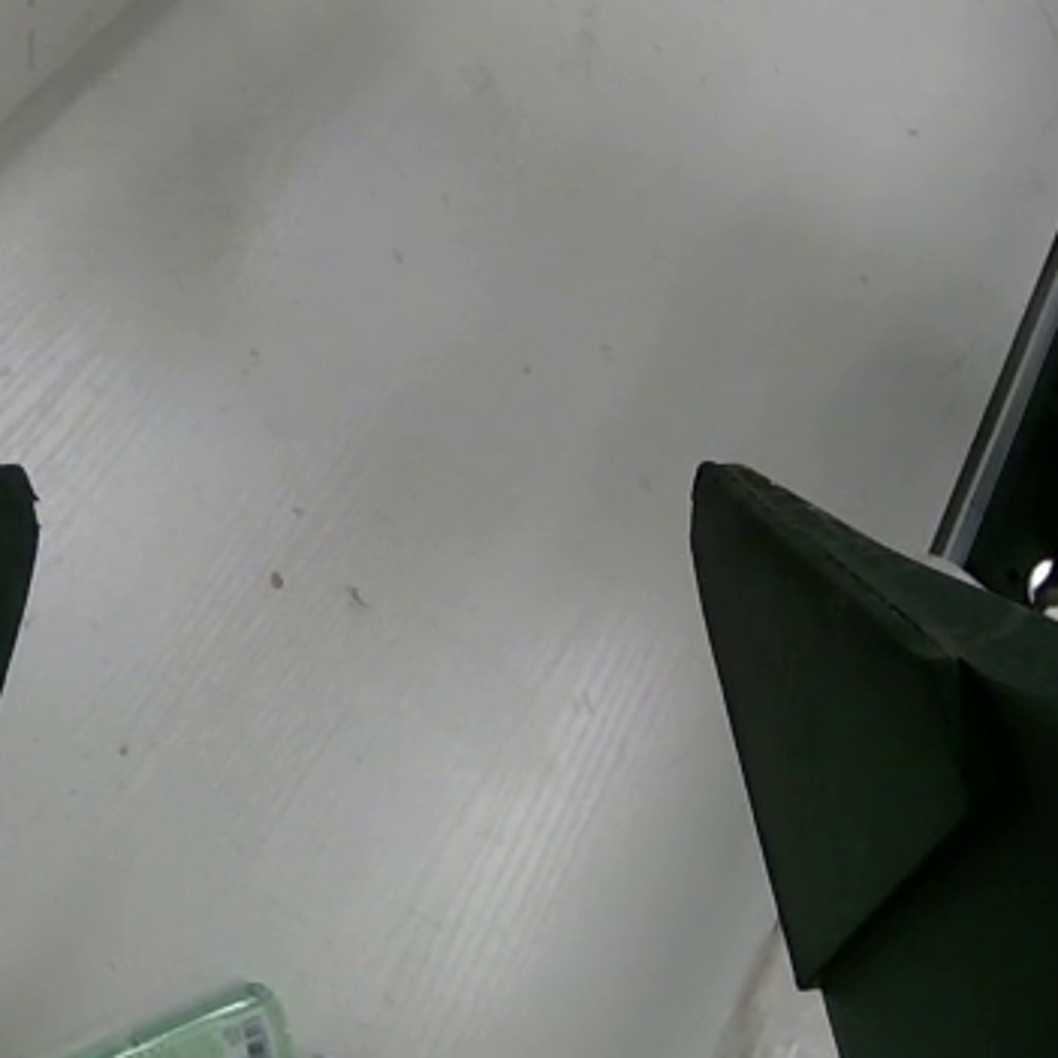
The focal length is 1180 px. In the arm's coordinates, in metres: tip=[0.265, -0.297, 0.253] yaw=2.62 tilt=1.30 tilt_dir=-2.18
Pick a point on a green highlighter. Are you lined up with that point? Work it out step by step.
Green highlighter: pixel (227, 1020)
Where the gripper would land if it went straight down: (167, 708)
Error right in the picture ≈ 0.022 m
Error up in the picture ≈ -0.086 m
Picture right, in the arm's axes = (cos(yaw), sin(yaw)) = (cos(2.62), sin(2.62)) = (-0.867, 0.498)
Picture up, in the arm's axes = (-sin(yaw), cos(yaw)) = (-0.498, -0.867)
Move = error right × picture right + error up × picture up = 0.022 × (-0.867, 0.498) + (-0.086) × (-0.498, -0.867) = (0.024, 0.086) m
Goal = tip + move = (0.265, -0.297) + (0.024, 0.086) = (0.289, -0.211) m
Distance to move = √(0.024² + 0.086²) = 0.089 m
Lined up (within 0.02 m)? 0.089 ≥ 0.02, so no
